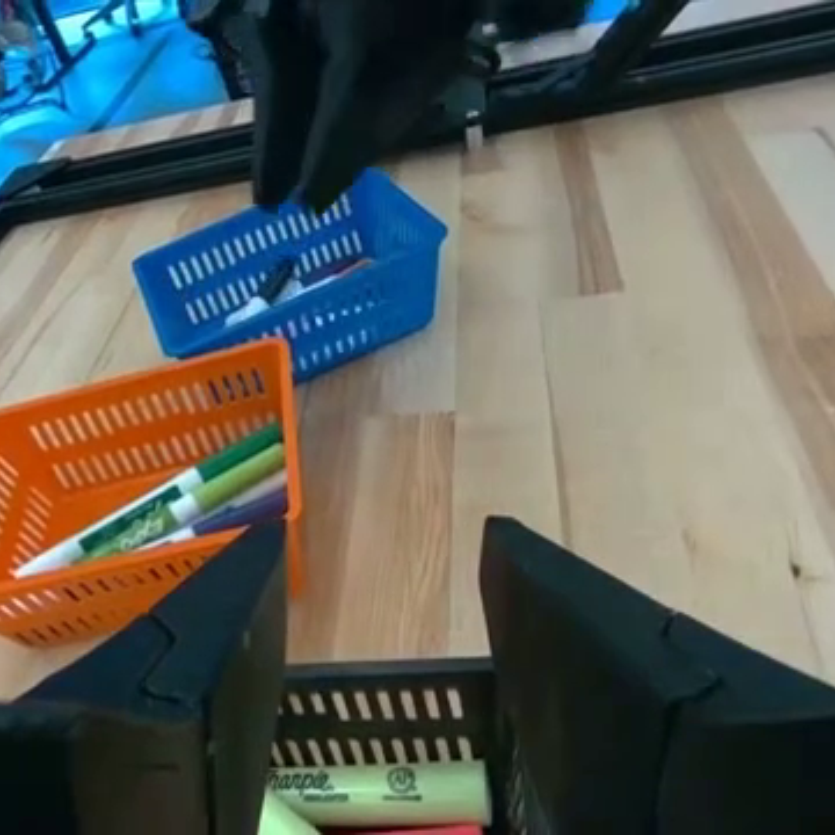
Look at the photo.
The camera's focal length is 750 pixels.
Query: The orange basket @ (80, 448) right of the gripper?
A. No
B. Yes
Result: A.
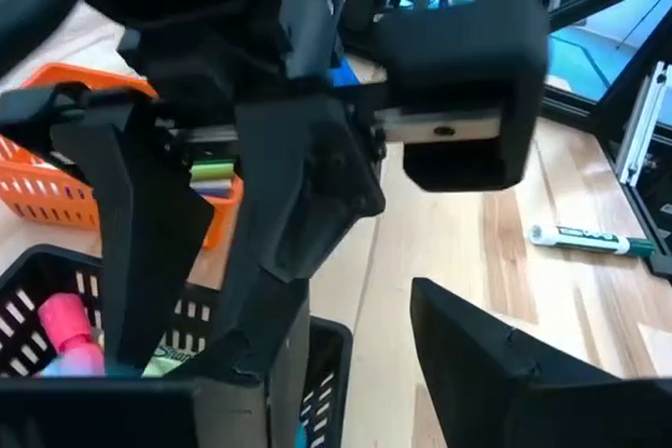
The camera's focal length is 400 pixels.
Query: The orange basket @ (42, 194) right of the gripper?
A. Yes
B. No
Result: B.
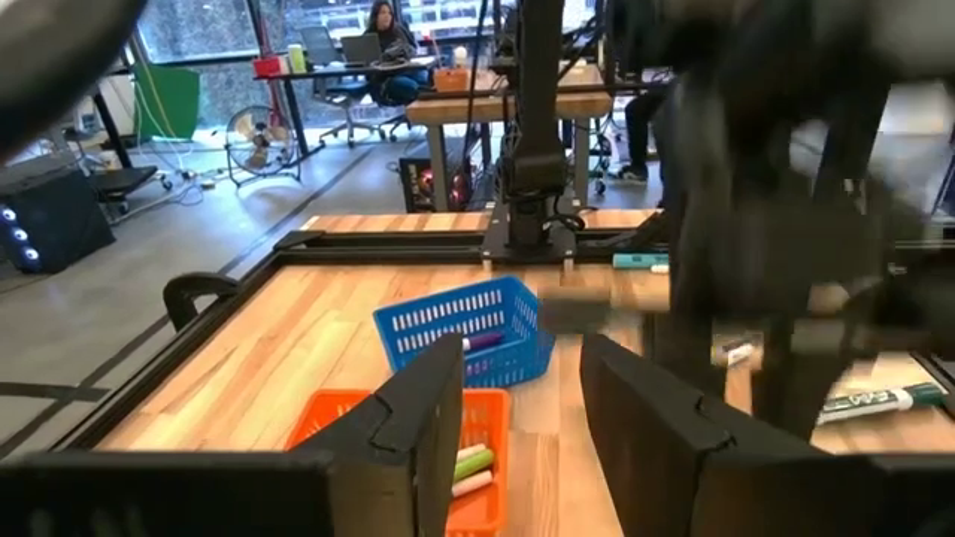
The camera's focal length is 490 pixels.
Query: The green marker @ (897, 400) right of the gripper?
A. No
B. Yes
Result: B.
